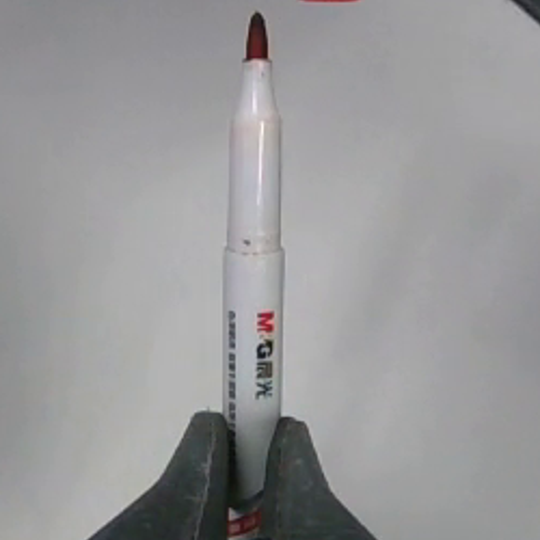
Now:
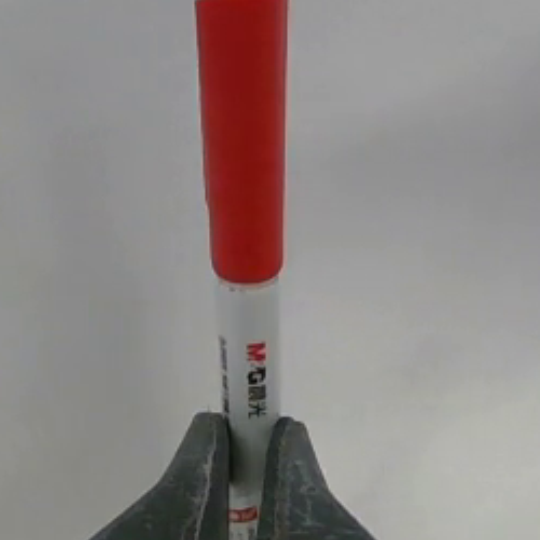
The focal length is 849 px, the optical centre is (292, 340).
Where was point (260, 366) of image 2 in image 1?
moved
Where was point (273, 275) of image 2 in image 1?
moved
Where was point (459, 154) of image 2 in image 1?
out of view
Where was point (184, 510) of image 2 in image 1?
on the gripper
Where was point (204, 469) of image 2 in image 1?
on the gripper
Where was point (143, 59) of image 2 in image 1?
out of view
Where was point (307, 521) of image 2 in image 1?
on the gripper
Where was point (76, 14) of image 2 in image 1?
out of view
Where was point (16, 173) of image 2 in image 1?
out of view
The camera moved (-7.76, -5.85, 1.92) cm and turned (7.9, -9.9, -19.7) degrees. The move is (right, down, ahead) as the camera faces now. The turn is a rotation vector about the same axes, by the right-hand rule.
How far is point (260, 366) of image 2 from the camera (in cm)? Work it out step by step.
In image 1: it moved, so can't triangulate
Depth ≈ 13.5 cm
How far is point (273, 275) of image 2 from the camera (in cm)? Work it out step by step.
In image 1: it moved, so can't triangulate
Depth ≈ 13.1 cm
